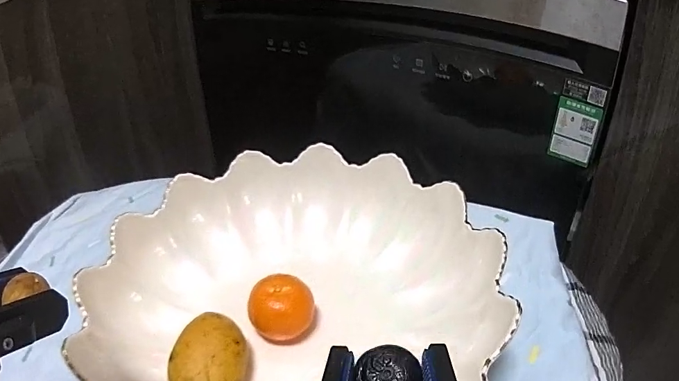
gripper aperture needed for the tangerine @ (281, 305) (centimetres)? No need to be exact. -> 4 centimetres
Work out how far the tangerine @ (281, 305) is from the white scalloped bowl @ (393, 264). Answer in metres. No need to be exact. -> 0.10 metres
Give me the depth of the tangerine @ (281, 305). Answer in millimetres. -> 265 millimetres
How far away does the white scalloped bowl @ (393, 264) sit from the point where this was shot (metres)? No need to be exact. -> 0.33 metres
